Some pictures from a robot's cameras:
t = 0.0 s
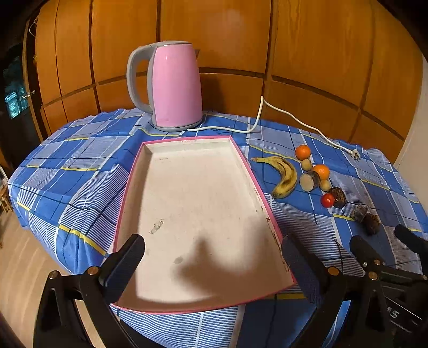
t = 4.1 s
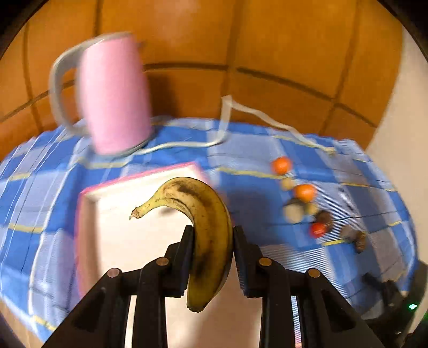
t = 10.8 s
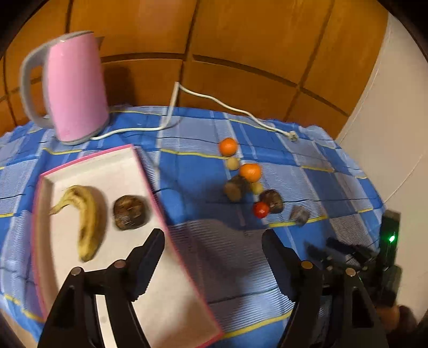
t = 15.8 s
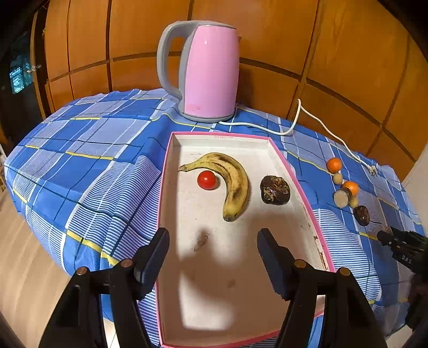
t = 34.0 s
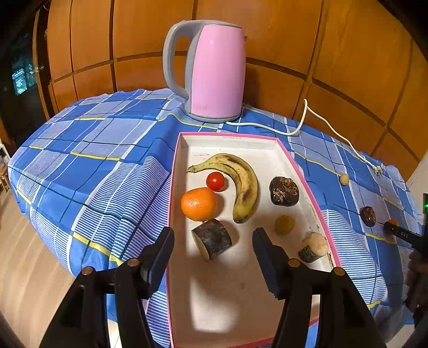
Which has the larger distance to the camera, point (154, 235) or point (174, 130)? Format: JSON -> {"estimate": "point (174, 130)"}
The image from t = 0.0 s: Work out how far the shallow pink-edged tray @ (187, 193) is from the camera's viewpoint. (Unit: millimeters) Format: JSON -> {"estimate_mm": 251}
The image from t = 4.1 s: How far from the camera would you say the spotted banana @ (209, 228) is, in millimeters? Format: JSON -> {"estimate_mm": 108}
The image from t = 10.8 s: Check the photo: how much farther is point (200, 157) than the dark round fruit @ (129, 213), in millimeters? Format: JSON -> {"estimate_mm": 137}
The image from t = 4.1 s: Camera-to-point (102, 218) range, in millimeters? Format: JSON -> {"estimate_mm": 198}
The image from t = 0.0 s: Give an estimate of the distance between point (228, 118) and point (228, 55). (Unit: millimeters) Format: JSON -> {"estimate_mm": 222}
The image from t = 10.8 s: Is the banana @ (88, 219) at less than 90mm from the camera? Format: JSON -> {"estimate": false}
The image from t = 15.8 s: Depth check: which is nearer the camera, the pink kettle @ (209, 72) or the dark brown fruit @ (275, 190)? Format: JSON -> {"estimate": "dark brown fruit"}
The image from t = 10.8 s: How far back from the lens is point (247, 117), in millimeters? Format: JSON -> {"estimate_mm": 474}
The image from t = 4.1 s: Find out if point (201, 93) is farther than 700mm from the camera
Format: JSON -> {"estimate": false}
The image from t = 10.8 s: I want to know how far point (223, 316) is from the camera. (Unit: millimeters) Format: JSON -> {"estimate_mm": 144}
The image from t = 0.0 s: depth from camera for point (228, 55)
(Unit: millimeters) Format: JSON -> {"estimate_mm": 402}
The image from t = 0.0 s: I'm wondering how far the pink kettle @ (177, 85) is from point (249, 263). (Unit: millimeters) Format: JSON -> {"estimate_mm": 386}
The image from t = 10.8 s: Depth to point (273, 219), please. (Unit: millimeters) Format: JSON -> {"estimate_mm": 259}
